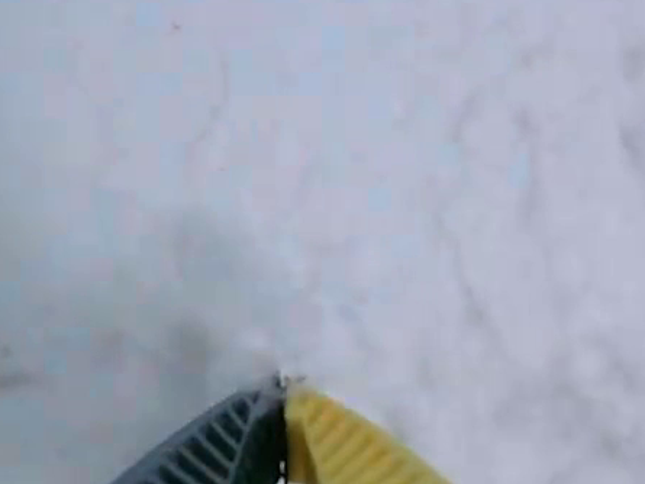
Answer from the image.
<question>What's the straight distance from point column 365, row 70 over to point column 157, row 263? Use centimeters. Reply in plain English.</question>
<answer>Approximately 6.6 centimeters.</answer>
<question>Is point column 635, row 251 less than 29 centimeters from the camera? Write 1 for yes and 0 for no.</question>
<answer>1</answer>
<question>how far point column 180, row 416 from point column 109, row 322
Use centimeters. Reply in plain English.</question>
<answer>That's roughly 2.7 centimeters.</answer>
